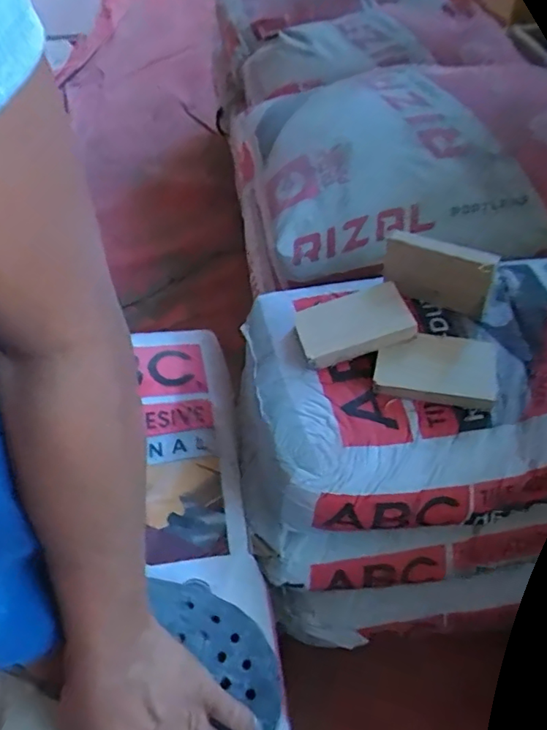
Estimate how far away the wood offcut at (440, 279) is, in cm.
60.2
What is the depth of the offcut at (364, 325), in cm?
59.0
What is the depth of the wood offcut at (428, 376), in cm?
55.9
